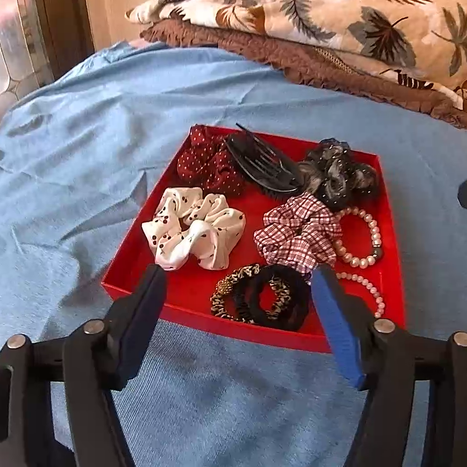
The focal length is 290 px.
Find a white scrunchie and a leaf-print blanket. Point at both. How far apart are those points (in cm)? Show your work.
White scrunchie: pixel (215, 230), depth ≈ 22.7 cm
Leaf-print blanket: pixel (413, 19), depth ≈ 38.9 cm
Offset across the image ≈ 50.3 cm
Depth offset = 38.9 - 22.7 = 16.2 cm
Distance = √(offset across the image² + depth offset²) = √(50.3² + 16.2²) = 52.8 cm
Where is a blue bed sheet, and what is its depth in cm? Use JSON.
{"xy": [11, 249], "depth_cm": 23.8}
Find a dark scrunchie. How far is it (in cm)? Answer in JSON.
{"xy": [336, 178], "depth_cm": 26.8}
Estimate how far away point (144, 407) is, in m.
0.155
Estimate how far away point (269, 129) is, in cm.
41.4
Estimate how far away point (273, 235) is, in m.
0.240
